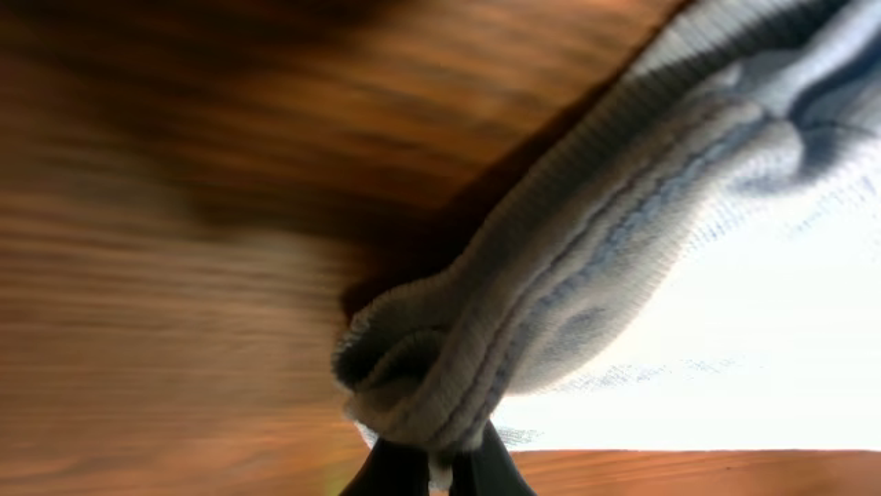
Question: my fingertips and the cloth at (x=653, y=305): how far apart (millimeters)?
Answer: 48 mm

